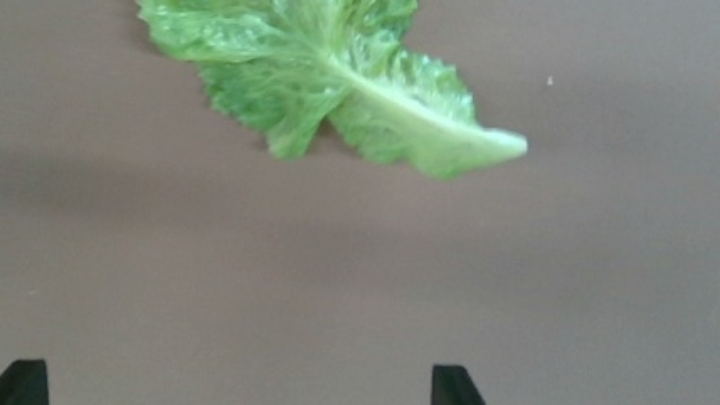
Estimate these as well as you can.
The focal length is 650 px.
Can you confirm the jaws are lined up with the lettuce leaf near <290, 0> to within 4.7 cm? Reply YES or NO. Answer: NO
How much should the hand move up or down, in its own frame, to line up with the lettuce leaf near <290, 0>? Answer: up by 10.6 cm
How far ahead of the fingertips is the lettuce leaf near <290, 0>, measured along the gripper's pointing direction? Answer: ~12.7 cm
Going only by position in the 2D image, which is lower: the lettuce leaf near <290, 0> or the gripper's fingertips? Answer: the gripper's fingertips
